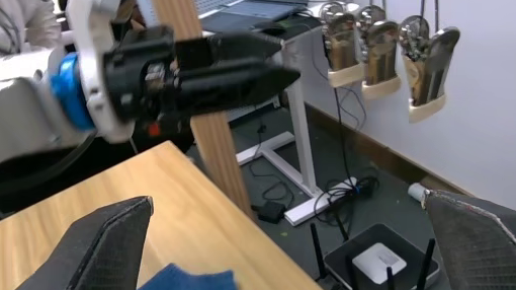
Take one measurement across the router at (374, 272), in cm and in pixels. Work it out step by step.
Physical size ≈ 29.3 cm
Endpoints: (320, 272), (439, 272)
Size in the image = 439 - 320 = 119 px
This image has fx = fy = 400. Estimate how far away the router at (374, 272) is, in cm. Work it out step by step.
Distance from the camera = focal length · physical size / size in the image = 400 · 29.3 / 119 = 98.5 cm
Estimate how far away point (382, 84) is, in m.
0.239
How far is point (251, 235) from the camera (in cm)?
40.2
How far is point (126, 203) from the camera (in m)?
0.094
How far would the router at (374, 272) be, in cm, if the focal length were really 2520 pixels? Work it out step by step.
Distance from the camera = focal length · physical size / size in the image = 2520 · 29.3 / 119 = 620.5 cm
